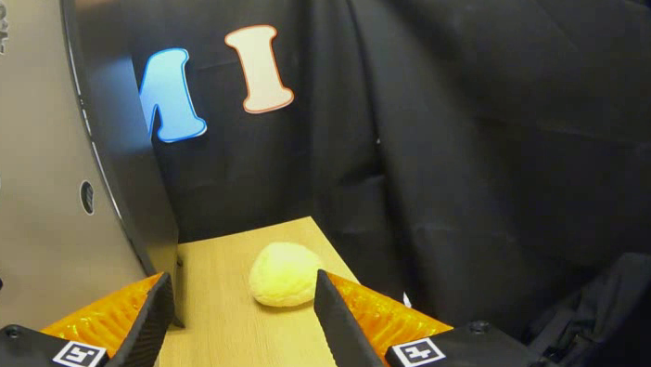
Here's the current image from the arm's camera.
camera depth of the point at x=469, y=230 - 708 millimeters.
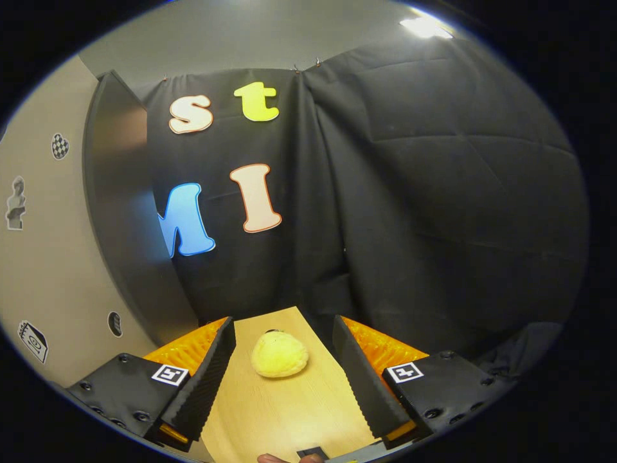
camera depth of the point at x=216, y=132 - 679 millimeters.
